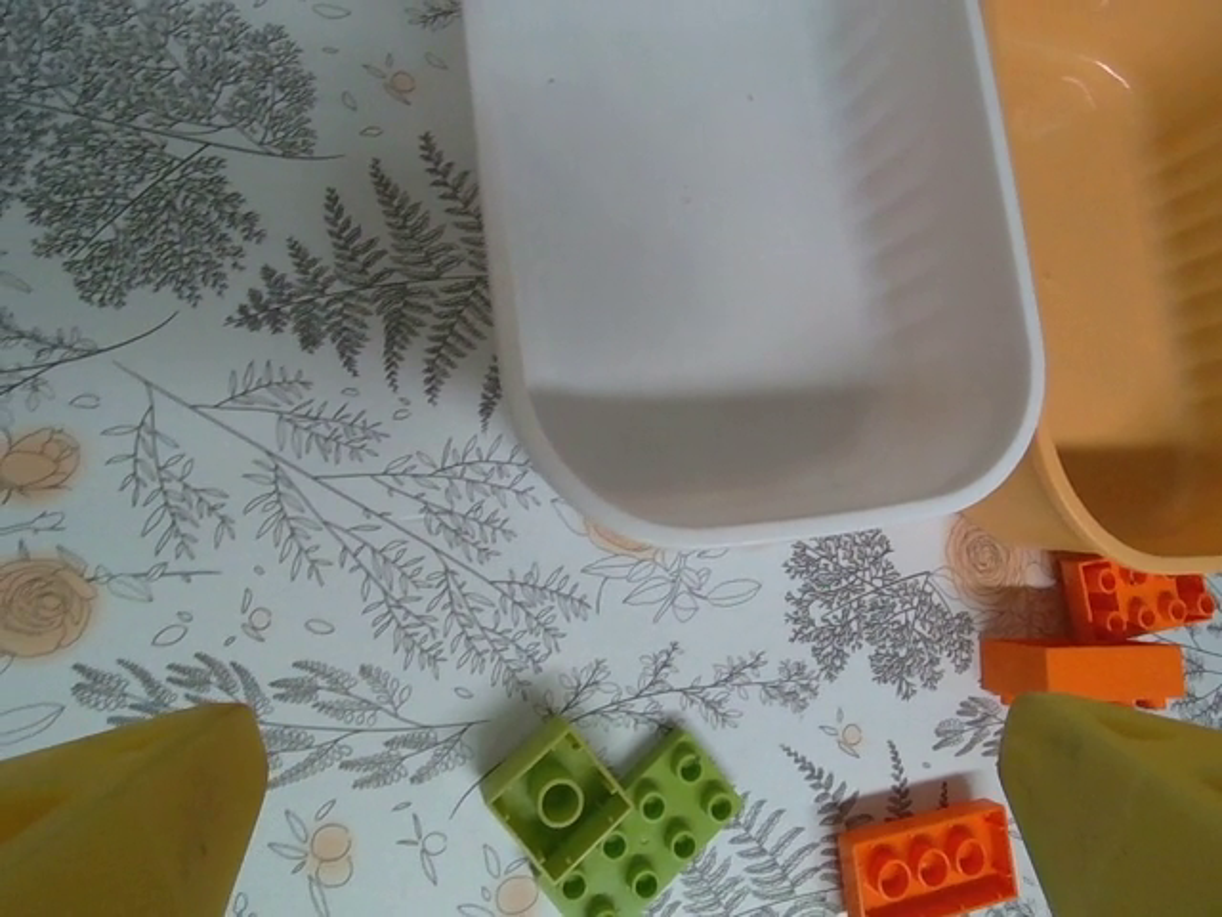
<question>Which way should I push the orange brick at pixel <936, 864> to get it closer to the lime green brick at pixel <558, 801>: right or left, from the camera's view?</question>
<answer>left</answer>
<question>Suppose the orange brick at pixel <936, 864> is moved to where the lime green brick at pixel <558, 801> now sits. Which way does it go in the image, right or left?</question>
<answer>left</answer>
